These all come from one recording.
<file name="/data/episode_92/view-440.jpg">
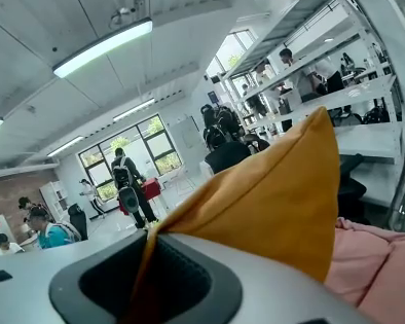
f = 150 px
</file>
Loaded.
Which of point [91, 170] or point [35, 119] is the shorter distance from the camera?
point [35, 119]
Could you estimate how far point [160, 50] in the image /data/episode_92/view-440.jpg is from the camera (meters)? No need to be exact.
2.3 m or so.
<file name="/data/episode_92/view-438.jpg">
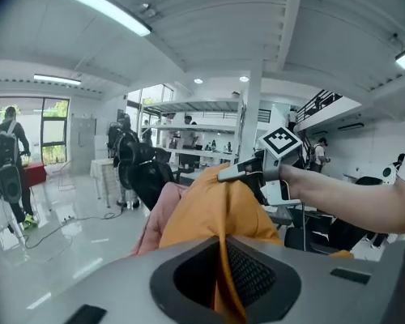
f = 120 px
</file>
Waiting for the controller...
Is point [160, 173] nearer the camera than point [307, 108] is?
yes
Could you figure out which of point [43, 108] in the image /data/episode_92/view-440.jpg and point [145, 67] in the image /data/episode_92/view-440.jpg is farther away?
I think point [145, 67] in the image /data/episode_92/view-440.jpg.
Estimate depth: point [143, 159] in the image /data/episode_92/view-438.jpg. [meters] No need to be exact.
Maybe 1.1 m.
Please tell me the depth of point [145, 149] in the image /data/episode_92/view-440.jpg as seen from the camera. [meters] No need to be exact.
Point [145, 149] in the image /data/episode_92/view-440.jpg sits about 4.9 m away.
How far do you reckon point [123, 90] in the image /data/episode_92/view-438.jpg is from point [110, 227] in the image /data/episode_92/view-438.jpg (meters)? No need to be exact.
It comes to 4.1 m.
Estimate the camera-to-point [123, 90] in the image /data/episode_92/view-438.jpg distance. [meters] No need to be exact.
That's 3.5 m.
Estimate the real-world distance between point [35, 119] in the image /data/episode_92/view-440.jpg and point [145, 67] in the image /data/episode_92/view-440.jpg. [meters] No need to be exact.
My estimate is 2.4 m.
